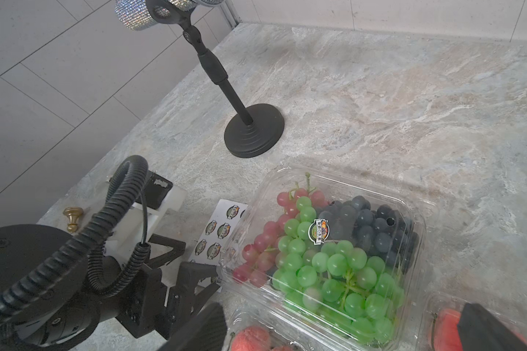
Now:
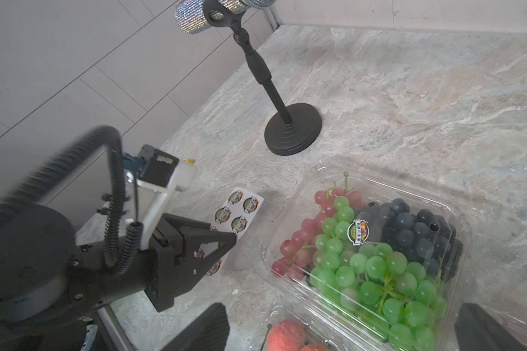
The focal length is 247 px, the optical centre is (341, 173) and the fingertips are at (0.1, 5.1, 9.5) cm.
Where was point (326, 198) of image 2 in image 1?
[288, 200]
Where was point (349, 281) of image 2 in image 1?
[311, 281]
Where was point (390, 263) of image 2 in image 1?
[350, 260]
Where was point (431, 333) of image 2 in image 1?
[390, 323]
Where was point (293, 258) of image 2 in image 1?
[255, 262]
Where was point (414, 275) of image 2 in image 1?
[374, 269]
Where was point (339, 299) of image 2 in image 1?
[302, 300]
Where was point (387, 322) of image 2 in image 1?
[348, 317]
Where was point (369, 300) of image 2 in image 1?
[331, 298]
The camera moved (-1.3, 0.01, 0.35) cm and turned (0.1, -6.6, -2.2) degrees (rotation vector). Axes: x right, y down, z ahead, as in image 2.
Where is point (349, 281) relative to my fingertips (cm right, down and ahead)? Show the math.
Same point in image 1: (311, 281)
Lens distortion: small
Corrected for the turn = (311, 281) rotated by (-0.1, 6.6, 2.2) degrees = (335, 280)
Disparity in x = 335 - 349 = -14 px
Pixels from centre = 335 - 341 = -6 px
Depth = (focal length × move right - pixels from centre × move ahead) / disparity = (247 × (-1.3) - (-6) × 0.35) / (-14) = (-321.1 - (-2.1)) / (-14) = -319 / (-14) = 22.8 cm
Right of the camera ≈ 0.7 cm
Down from the camera ≈ 9.3 cm
Offset = (right, down, depth) - fingertips = (0.7, 9.3, 22.8) - (0.1, 5.1, 9.5) = (0.6, 4.2, 13.3) cm
Between the fingers? no
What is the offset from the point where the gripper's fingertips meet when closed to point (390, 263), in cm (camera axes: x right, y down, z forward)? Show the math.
Same point in image 1: (350, 260)
Lens distortion: small
Corrected for the turn = (350, 260) rotated by (-0.1, 6.6, 2.2) degrees = (375, 262)
Disparity in x = 375 - 390 = -15 px
Pixels from centre = 375 - 341 = 34 px
Depth = (focal length × move right - pixels from centre × move ahead) / disparity = (247 × (-1.3) - 34 × 0.35) / (-15) = (-321.1 - 11.9) / (-15) = -333 / (-15) = 22.2 cm
Right of the camera ≈ 4.4 cm
Down from the camera ≈ 7.5 cm
Offset = (right, down, depth) - fingertips = (4.4, 7.5, 22.2) - (0.1, 5.1, 9.5) = (4.3, 2.4, 12.7) cm
Between the fingers? no
